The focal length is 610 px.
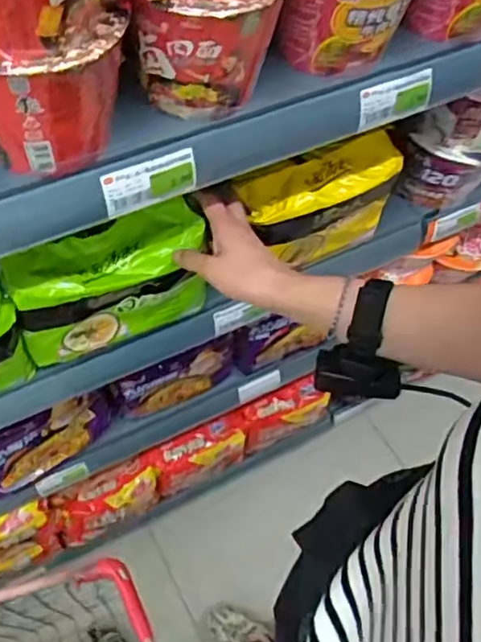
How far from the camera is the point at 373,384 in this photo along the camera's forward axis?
533mm

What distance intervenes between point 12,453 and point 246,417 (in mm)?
455

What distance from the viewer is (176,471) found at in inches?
43.51

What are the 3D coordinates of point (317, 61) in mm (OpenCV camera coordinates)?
(65, -221, 519)

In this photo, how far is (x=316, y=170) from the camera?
2.217 ft

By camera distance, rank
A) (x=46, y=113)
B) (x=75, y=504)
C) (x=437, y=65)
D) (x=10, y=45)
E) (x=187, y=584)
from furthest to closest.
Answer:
(x=187, y=584)
(x=75, y=504)
(x=437, y=65)
(x=46, y=113)
(x=10, y=45)

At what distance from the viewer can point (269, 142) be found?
0.519 m

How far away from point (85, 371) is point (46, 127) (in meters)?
0.355

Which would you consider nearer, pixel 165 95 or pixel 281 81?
pixel 165 95

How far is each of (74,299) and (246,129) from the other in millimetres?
225

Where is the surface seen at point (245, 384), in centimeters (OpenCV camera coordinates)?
(0.6, 10.3, 101.8)

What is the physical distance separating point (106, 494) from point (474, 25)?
33.92 inches

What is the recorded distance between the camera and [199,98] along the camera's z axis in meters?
0.471

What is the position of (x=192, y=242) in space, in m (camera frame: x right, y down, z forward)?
(-0.048, -0.078, 0.606)

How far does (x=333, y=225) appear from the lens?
2.369ft

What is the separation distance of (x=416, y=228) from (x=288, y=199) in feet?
0.870

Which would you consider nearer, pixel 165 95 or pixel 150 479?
pixel 165 95

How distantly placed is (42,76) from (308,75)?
26.3 centimetres

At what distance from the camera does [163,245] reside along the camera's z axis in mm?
595

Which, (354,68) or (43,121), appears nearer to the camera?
(43,121)

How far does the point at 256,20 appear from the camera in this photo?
41.6 cm

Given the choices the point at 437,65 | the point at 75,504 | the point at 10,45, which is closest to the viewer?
the point at 10,45

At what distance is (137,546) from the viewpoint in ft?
4.197
